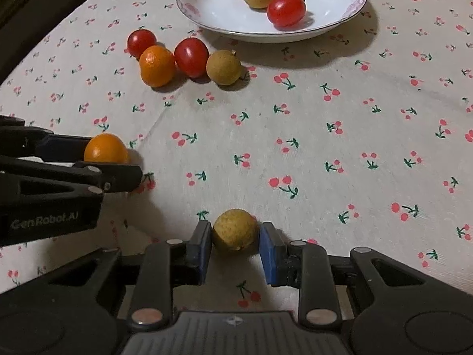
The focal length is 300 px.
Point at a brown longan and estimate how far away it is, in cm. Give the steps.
Location: (234, 231)
Edge pixels: (234, 252), (237, 209)
Apparent span = √((237 - 234)² + (252 - 209)²) = 43 px
True span ≈ 2.2 cm
Distance = focal length × true span / apparent span = 300 × 2.2 / 43 = 15.3 cm
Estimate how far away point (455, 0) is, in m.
0.255
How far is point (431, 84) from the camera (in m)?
0.207
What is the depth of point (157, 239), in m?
0.184
